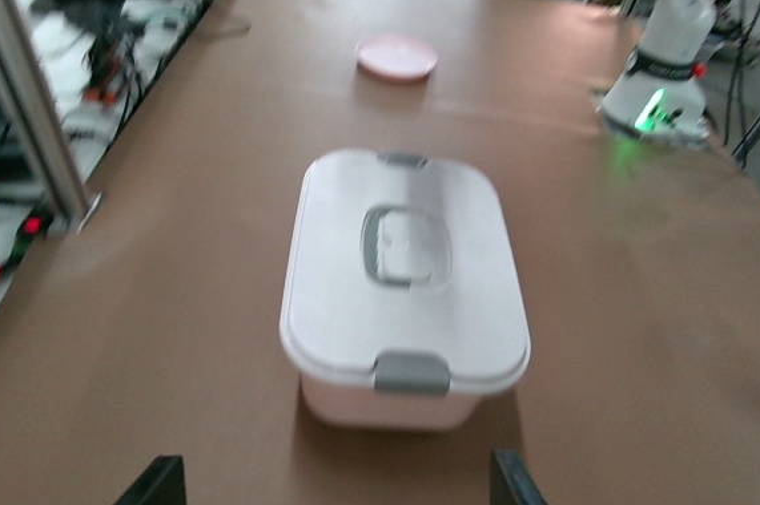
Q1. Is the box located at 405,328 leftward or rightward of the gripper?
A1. right

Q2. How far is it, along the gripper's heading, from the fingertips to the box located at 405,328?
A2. about 0.314 metres

